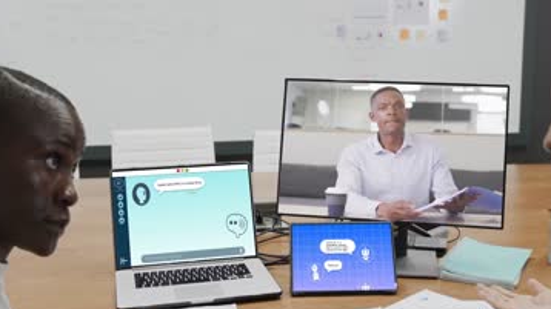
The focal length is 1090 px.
(1) I need the actual distance from the notepad seen at (x=484, y=263) to the laptop keyboard seen at (x=191, y=275), not the on-screen one.
Solution: 70 centimetres
(2) Checking: how far is the laptop keyboard seen at (x=191, y=275) from my camera right now?
Solution: 247 centimetres
(3) Compute the norm of the vector from the computer monitor seen at (x=404, y=171) to the laptop seen at (x=185, y=237).
Solution: 53 centimetres
(4) I'd like the distance from the camera to the laptop seen at (x=185, y=237).
Solution: 253 centimetres
(5) Calculate the distance from the point at (x=330, y=268) to the point at (x=491, y=157).
Solution: 45 centimetres
(6) The point at (x=465, y=203) from the point at (x=334, y=163), distance?
Solution: 32 centimetres
(7) What's the z-distance of the notepad seen at (x=484, y=263) from the camera?
Solution: 261 centimetres
